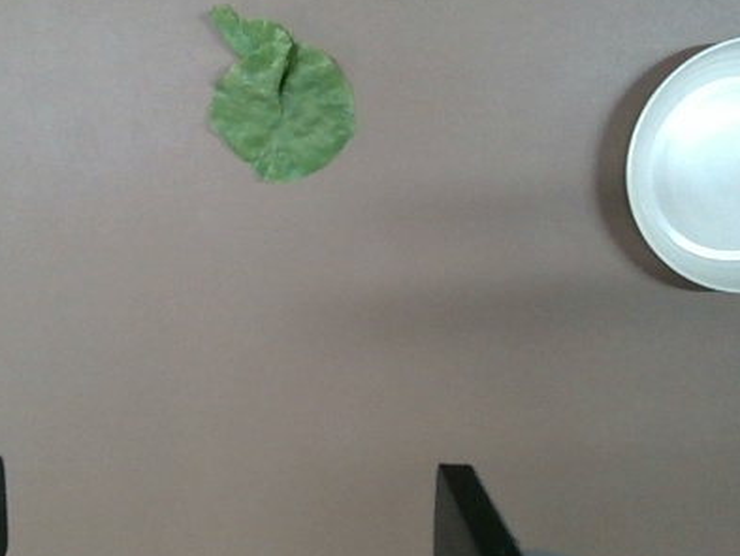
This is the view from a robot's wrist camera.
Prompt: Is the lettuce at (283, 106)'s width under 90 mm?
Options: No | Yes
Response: No

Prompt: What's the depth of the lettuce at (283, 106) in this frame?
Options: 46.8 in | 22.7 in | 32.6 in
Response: 22.7 in

